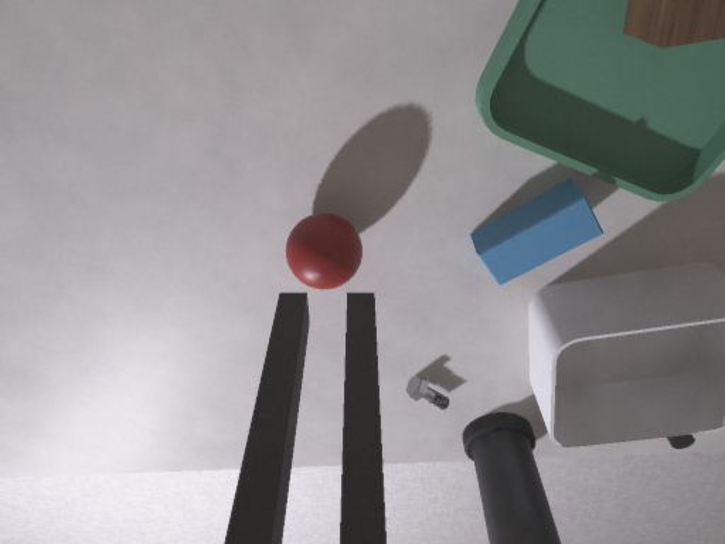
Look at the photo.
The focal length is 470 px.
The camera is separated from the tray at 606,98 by 35.8 cm.
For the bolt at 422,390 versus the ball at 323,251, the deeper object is the bolt.
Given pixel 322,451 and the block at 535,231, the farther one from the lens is pixel 322,451.
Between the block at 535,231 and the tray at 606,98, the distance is 11.3 cm.
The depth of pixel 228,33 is 33.9 cm.
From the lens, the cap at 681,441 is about 58.2 cm away.
